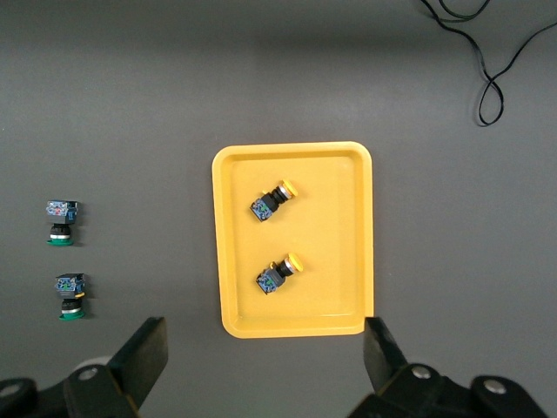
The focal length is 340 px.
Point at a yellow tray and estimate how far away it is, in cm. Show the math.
Pixel: (324, 225)
Edges: (291, 143), (297, 336)
Size in pixels = sqrt((297 - 291)^2 + (336 - 143)^2) = 193 px
Real size: about 33.2 cm
Distance = focal length * real size / size in pixels = 340 * 33.2 / 193 = 58.5 cm
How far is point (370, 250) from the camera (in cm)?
57.7
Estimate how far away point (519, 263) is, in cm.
60.1
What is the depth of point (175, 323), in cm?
62.1
